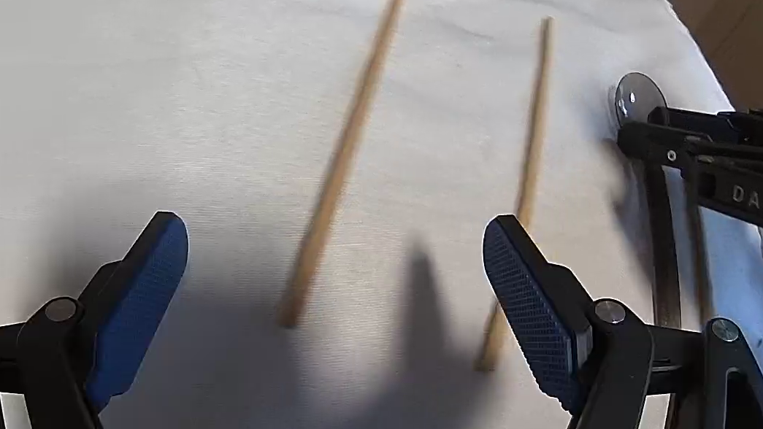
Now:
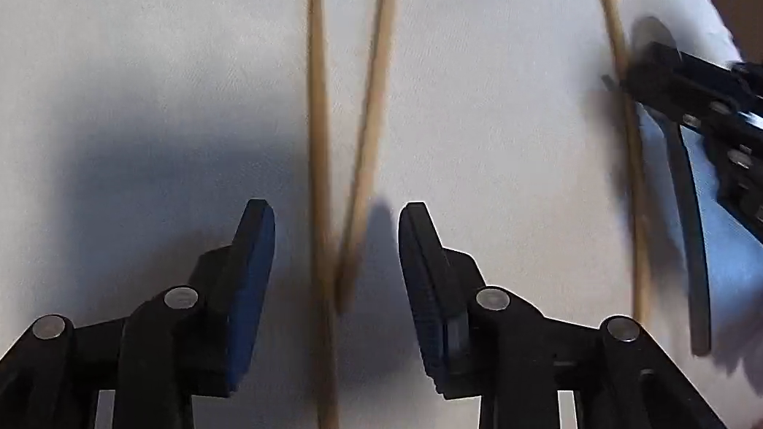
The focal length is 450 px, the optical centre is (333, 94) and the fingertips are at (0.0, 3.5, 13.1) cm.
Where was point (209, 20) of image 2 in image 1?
[405, 117]
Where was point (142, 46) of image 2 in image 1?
[343, 123]
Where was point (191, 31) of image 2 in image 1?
[389, 121]
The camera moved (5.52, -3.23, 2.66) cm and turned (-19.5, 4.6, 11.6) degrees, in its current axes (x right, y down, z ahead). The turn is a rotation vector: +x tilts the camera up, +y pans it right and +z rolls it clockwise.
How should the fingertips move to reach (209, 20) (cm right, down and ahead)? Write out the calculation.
Match in image 1: (405, 117)
Lens distortion: small
Without the rotation = (405, 117) rotated by (19.5, -4.6, -11.6) degrees = (358, -51)
Shift in x = 358 − 209 = 149 px
Pixels from centre = 358 − 333 = 25 px
Depth = (focal length × move right − pixels from centre × move ahead) / shift = (450 × 5.52 − 25 × 2.66) / 149 = (2484 − 66.5) / 149 = 2417.5 / 149 = 16.2 cm
Right of the camera ≈ -4.6 cm
Down from the camera ≈ -2.8 cm
Offset = (right, down, depth) − fingertips = (-4.6, -2.8, 16.2) − (0.0, 3.5, 13.1) = (-4.6, -6.3, 3.1) cm
Between the fingers? no
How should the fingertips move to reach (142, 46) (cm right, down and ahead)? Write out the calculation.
Match in image 1: (343, 123)
Lens distortion: too large to triangulate
Depth ≈ 15.1 cm
Right of the camera ≈ -6.8 cm
Down from the camera ≈ -1.7 cm
Offset = (right, down, depth) − fingertips = (-6.8, -1.7, 15.1) − (0.0, 3.5, 13.1) = (-6.8, -5.2, 2.0) cm
Between the fingers? no
